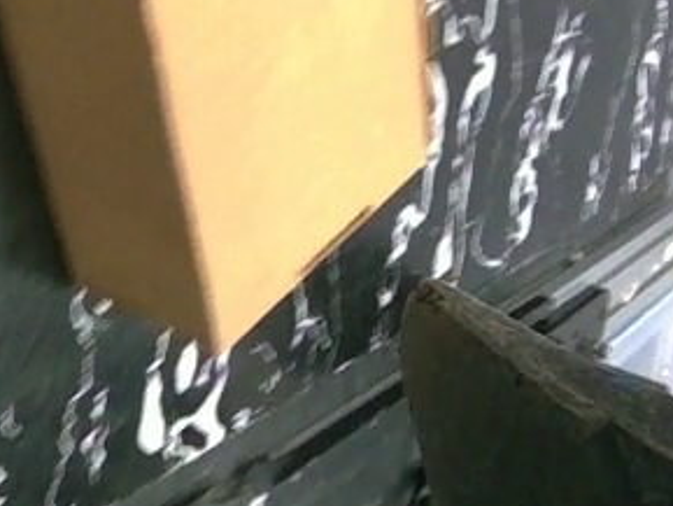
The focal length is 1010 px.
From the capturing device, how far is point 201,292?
0.718ft

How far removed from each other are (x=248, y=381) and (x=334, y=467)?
0.308 feet

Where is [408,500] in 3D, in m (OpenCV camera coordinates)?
(0.030, 0.112, 0.483)

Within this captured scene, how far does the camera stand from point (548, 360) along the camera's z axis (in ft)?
0.38

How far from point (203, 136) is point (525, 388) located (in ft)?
0.36

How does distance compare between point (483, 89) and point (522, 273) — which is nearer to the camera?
point (483, 89)

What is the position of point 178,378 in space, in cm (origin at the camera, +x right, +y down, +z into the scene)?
(-4.8, 3.8, 30.6)

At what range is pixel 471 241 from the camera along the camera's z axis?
1.519ft

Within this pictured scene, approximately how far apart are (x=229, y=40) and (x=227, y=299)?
2.28 inches

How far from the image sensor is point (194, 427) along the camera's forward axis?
321mm

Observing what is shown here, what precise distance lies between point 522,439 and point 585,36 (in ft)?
1.42

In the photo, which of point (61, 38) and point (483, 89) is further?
point (483, 89)

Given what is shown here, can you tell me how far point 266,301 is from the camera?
0.24 meters

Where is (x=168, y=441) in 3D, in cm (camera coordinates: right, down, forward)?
(-5.2, 5.8, 31.1)

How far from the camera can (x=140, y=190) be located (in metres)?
0.21

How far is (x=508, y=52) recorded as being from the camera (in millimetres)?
440

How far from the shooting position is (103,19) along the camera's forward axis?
0.19 m

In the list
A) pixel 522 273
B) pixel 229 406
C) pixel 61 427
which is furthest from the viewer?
pixel 522 273

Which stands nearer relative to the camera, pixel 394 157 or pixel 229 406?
pixel 394 157

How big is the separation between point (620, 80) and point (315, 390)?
285 millimetres

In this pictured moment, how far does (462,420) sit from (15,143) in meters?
0.14

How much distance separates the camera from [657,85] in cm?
62.8

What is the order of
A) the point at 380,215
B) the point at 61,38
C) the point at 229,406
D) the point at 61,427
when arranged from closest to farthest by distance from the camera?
1. the point at 61,38
2. the point at 61,427
3. the point at 229,406
4. the point at 380,215
